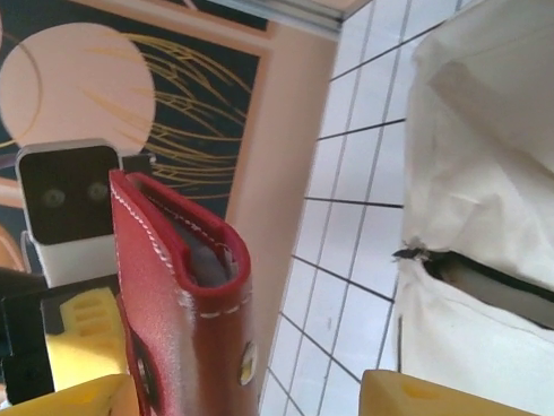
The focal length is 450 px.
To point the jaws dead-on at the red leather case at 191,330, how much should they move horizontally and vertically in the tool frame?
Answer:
Approximately 0.4 in to the left and 1.1 in up.
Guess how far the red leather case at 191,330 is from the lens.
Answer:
About 2.7 in from the camera.
